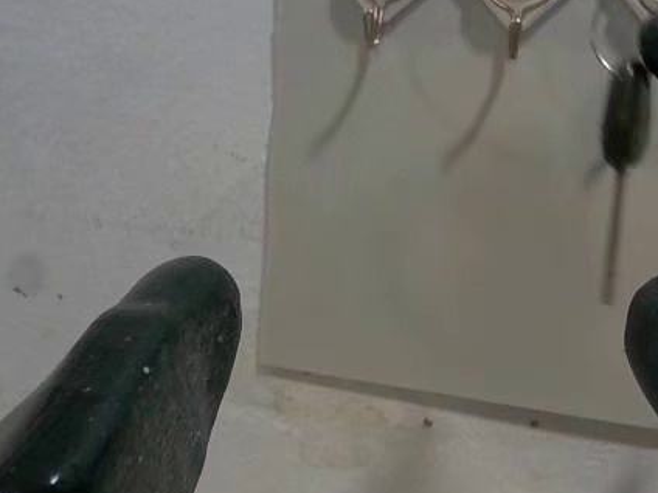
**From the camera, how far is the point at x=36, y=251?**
38.5 centimetres.

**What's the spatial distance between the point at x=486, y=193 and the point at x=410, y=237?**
4.4 centimetres.

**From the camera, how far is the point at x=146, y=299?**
8.3 centimetres.

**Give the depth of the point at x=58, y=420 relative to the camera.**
6.2 centimetres.

